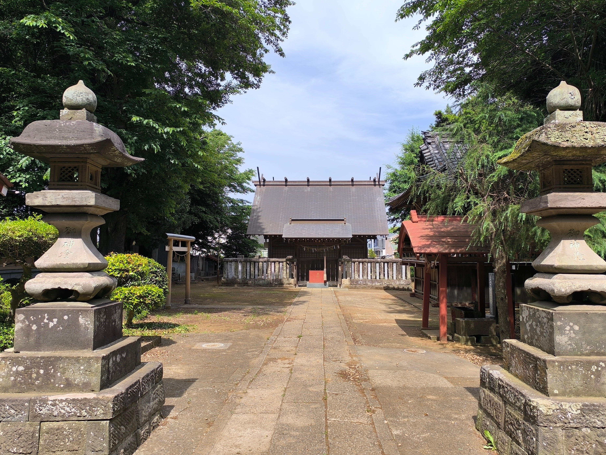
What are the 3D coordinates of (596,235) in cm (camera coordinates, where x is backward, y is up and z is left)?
(-494, -12, -410)

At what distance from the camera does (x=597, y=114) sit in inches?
290

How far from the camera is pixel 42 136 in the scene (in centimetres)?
328

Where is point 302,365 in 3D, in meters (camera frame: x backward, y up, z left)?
(-5.85, -2.23, 0.01)

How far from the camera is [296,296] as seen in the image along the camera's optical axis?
1644cm

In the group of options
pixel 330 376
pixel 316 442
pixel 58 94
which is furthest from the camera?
pixel 58 94

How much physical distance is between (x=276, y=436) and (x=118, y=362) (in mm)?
1625

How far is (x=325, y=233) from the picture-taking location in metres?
22.0

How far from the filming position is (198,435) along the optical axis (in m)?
3.58

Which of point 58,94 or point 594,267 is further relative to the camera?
point 58,94

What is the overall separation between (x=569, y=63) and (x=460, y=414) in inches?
326

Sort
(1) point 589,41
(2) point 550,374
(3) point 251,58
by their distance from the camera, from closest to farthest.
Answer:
(2) point 550,374 < (1) point 589,41 < (3) point 251,58

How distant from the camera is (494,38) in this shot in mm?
7269

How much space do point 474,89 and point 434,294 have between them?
8.41m

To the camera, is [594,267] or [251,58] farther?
[251,58]

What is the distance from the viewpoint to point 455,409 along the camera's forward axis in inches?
163

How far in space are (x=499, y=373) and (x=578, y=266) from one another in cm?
122

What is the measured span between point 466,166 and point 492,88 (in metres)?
2.79

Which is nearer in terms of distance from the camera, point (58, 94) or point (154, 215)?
point (58, 94)

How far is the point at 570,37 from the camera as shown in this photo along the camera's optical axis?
22.7ft

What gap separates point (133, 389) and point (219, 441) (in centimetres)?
92

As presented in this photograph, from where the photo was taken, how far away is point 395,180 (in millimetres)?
23260

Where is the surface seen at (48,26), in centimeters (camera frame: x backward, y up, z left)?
(-819, 448, 567)
